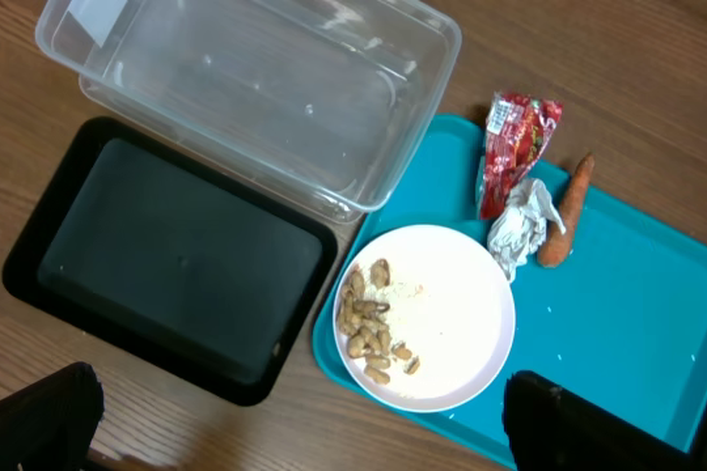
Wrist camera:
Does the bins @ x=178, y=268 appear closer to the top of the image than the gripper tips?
Yes.
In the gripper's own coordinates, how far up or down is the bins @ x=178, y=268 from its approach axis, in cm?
You'd move 14.5 centimetres down.
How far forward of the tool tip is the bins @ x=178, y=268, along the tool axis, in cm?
Something like 30.0 centimetres.
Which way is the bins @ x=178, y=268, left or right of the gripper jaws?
Left, no doubt.
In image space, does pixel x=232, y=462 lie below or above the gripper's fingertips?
In the 2D image, pixel x=232, y=462 is below the gripper's fingertips.
